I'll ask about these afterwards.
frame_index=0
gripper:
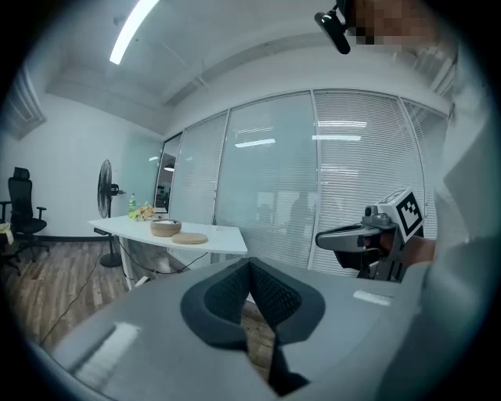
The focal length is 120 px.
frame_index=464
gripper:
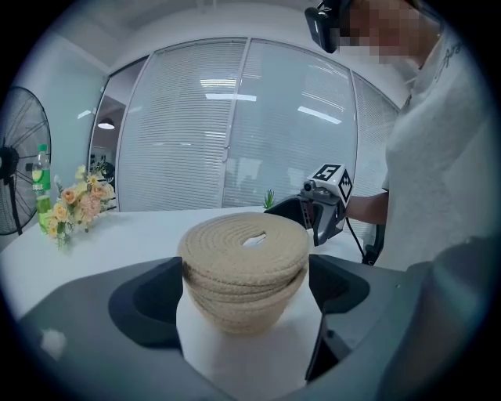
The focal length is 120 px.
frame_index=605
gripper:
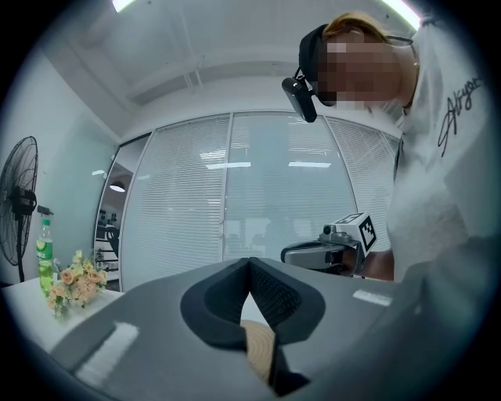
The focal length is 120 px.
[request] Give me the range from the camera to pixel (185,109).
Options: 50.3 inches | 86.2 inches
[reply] 50.3 inches
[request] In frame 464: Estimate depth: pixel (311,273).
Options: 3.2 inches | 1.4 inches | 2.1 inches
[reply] 3.2 inches
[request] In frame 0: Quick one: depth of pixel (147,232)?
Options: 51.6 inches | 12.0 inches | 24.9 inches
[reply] 24.9 inches
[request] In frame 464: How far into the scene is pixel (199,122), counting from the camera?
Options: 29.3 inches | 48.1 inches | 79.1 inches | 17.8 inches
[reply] 29.3 inches
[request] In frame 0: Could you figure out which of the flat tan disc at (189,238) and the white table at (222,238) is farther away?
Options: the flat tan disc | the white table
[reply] the white table
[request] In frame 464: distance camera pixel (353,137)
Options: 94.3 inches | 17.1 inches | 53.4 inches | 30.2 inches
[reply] 30.2 inches
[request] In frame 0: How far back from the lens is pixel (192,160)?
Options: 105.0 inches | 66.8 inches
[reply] 66.8 inches
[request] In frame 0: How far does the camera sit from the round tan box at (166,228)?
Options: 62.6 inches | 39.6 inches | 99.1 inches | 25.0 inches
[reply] 25.0 inches
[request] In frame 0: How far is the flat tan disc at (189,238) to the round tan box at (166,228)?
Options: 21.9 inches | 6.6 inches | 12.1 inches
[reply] 6.6 inches
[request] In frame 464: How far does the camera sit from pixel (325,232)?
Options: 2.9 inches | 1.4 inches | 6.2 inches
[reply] 6.2 inches
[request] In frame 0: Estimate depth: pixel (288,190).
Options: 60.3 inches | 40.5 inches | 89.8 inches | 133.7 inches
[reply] 40.5 inches
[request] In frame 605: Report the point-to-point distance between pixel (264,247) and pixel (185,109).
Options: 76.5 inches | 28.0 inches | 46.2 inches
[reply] 76.5 inches
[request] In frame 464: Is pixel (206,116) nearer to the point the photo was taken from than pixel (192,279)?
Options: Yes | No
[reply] No
